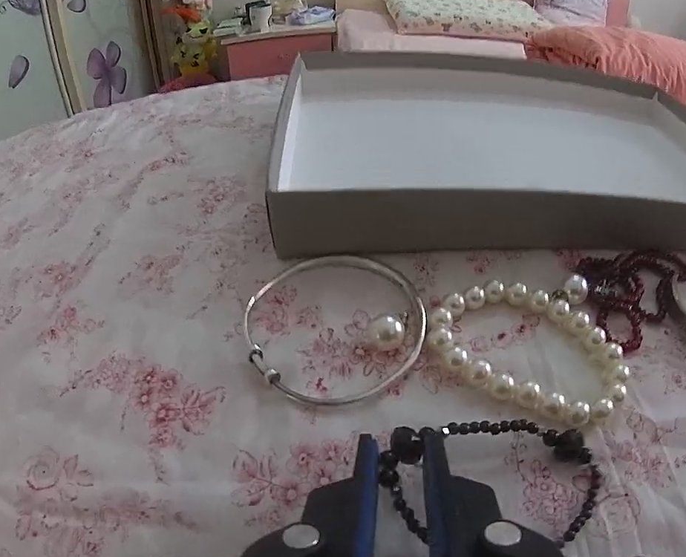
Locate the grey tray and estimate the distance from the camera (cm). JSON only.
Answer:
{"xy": [514, 224], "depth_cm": 18.8}

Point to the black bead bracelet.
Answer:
(577,473)

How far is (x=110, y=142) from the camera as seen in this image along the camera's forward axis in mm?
318

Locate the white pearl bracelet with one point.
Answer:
(522,358)

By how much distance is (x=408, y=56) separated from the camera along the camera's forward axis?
0.328 m

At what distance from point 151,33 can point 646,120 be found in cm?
220.2

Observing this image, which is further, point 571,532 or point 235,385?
point 235,385

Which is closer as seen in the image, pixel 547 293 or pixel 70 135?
pixel 547 293

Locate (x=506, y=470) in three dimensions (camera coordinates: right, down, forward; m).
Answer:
(0.050, 0.059, 0.126)

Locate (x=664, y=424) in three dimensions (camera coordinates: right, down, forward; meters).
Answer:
(0.117, 0.051, 0.130)

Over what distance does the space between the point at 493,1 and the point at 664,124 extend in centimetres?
183.0

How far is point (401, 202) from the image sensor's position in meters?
0.179

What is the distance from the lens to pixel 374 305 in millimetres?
179

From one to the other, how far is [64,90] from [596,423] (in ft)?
5.287

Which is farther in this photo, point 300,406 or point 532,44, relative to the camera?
point 532,44

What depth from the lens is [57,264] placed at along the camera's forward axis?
8.36 inches

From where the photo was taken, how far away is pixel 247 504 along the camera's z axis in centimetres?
12.3

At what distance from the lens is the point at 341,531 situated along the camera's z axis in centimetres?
7.4

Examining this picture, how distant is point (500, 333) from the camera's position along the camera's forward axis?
0.167m

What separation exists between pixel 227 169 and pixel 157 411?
0.529 feet
